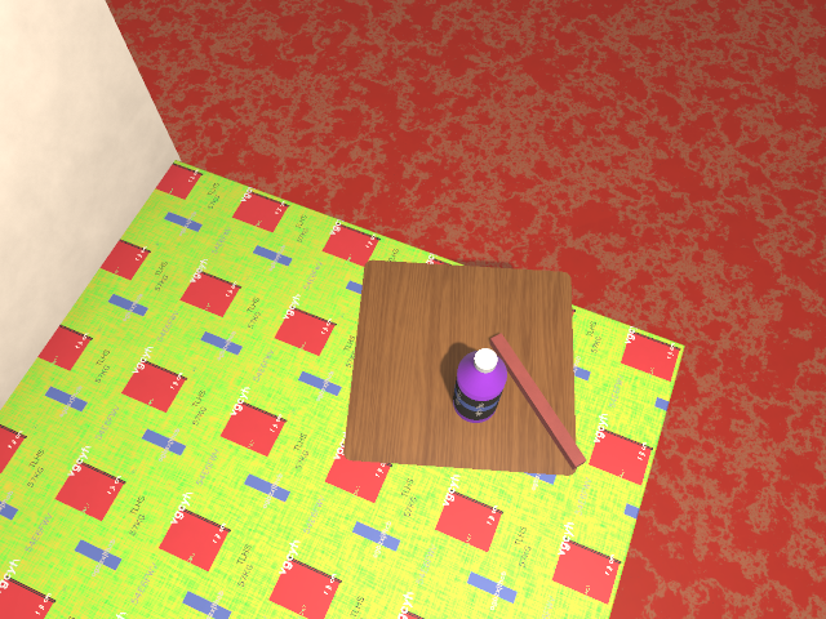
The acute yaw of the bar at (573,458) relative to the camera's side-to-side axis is 61°.
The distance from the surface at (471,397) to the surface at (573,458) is 0.187 metres.
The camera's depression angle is 65°.
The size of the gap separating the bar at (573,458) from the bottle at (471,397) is 0.036 metres.
